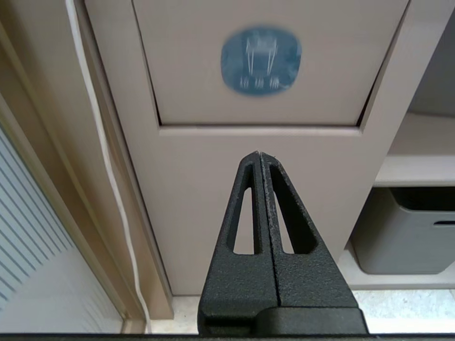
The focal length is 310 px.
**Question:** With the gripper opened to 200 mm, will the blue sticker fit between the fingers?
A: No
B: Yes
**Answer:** B

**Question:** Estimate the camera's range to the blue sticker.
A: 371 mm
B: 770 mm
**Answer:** A

